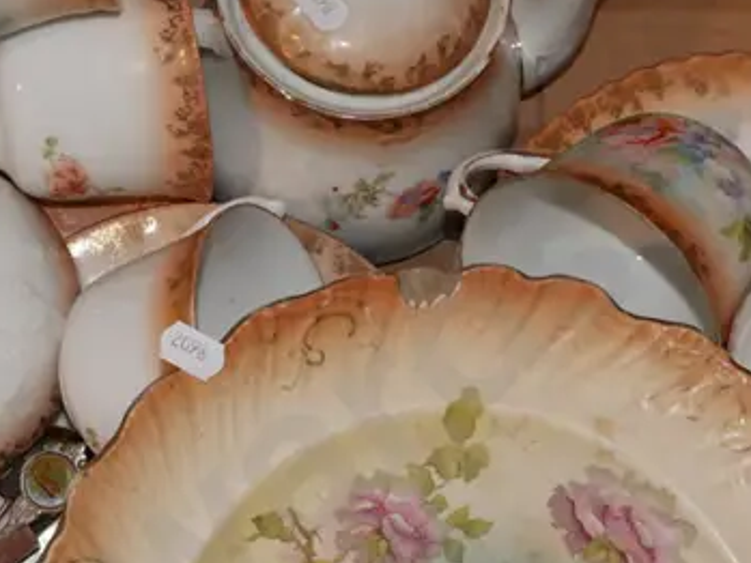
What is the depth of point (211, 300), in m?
0.63
